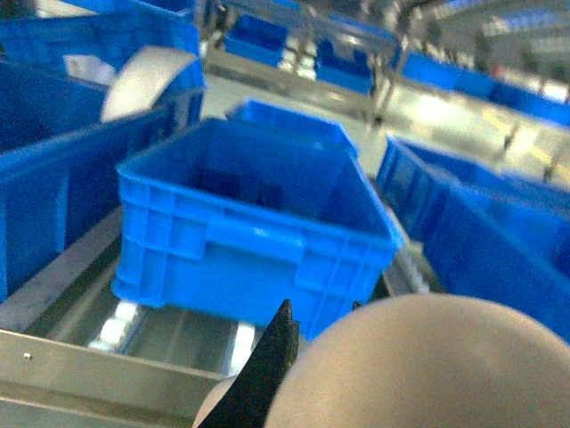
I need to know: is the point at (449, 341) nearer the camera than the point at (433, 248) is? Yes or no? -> yes
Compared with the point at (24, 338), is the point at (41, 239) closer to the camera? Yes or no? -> no
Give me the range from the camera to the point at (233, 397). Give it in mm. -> 74
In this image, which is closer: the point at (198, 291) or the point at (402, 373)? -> point at (402, 373)
